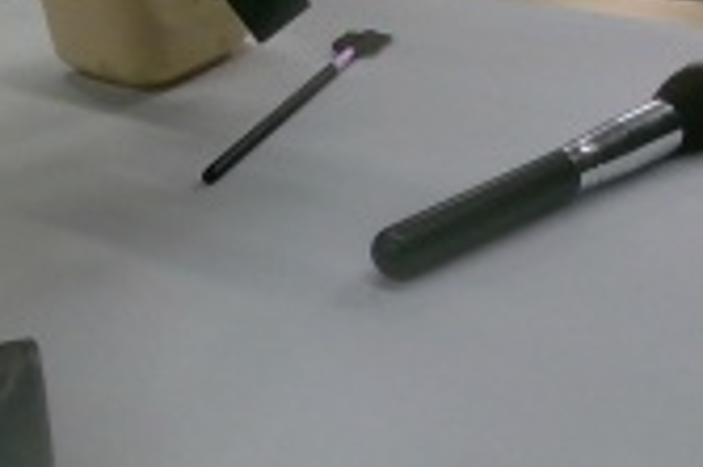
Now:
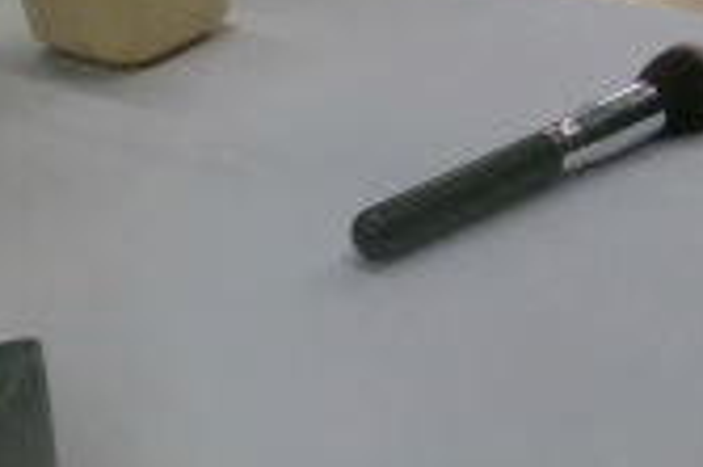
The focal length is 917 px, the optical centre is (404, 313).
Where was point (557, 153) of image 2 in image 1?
[575, 171]
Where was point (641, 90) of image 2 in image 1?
[659, 107]
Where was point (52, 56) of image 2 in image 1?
[77, 78]
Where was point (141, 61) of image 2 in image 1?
[163, 82]
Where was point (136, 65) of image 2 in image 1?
[159, 86]
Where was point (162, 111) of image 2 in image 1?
[184, 131]
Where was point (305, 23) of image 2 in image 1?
[324, 43]
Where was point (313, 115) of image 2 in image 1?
[333, 135]
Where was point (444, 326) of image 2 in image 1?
[462, 343]
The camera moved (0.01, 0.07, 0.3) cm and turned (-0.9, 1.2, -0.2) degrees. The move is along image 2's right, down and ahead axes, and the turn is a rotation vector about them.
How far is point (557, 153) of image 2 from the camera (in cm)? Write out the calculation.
Match in image 1: (575, 171)
Lens distortion: small
Corrected for the turn = (575, 171) rotated by (0.9, -1.2, 0.2) degrees = (556, 157)
Parallax in y = 157 − 153 = 4 px, too small to triangulate
Estimated depth ≈ 31.3 cm
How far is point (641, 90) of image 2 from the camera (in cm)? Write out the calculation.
Match in image 1: (659, 107)
Lens distortion: small
Corrected for the turn = (659, 107) rotated by (0.9, -1.2, 0.2) degrees = (640, 94)
Parallax in y = 94 − 90 = 4 px, too small to triangulate
Estimated depth ≈ 33.3 cm
